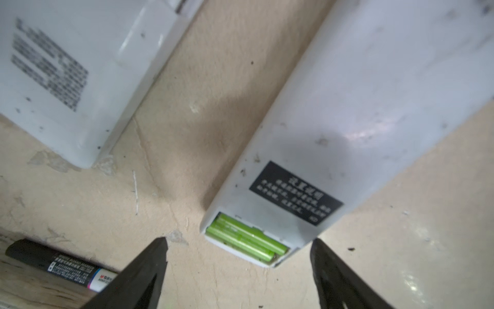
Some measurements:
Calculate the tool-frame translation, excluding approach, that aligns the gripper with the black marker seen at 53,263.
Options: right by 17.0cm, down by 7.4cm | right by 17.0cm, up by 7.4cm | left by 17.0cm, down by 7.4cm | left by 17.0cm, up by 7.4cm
left by 17.0cm, down by 7.4cm
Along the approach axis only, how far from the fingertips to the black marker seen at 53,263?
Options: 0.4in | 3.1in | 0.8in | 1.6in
1.6in
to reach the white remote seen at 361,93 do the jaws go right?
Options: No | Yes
Yes
